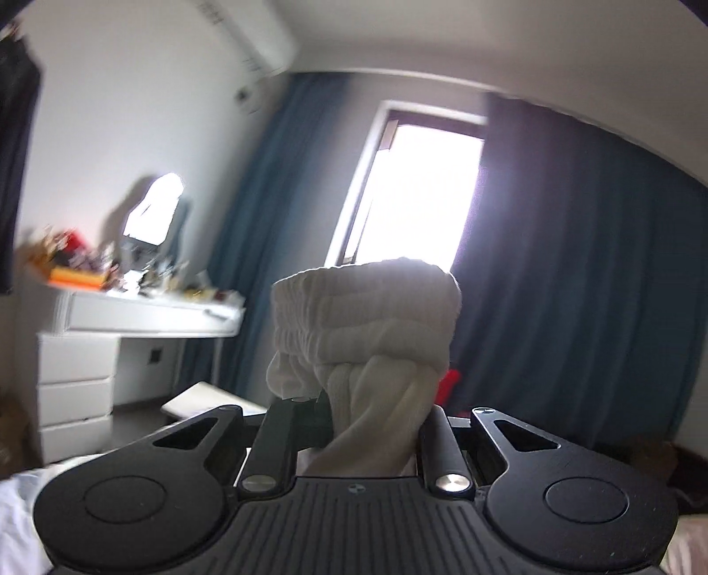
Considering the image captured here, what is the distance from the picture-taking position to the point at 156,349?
6.047ft

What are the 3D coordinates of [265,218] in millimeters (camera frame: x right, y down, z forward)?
(-584, -573, 1967)

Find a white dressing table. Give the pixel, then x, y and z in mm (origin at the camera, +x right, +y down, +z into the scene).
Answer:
(132, 314), at (-945, 18, 1151)

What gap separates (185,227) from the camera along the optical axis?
1.78m

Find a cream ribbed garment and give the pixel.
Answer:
(367, 335)

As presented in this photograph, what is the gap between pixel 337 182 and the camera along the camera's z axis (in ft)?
6.29

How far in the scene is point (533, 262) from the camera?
1.61m

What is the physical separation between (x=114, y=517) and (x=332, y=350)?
0.08 meters

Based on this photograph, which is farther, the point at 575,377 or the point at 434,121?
the point at 434,121

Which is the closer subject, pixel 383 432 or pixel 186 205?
pixel 383 432

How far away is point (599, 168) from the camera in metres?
1.51

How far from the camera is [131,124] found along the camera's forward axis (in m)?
1.15

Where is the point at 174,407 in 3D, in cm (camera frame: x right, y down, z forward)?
(-71.8, 37.8, 110.5)

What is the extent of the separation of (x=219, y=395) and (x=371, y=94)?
6.751ft

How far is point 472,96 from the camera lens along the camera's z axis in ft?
5.76

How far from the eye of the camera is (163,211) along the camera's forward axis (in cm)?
158.7

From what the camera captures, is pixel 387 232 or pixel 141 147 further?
pixel 387 232

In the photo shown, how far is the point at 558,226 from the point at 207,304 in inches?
78.12

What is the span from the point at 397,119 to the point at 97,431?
2461mm
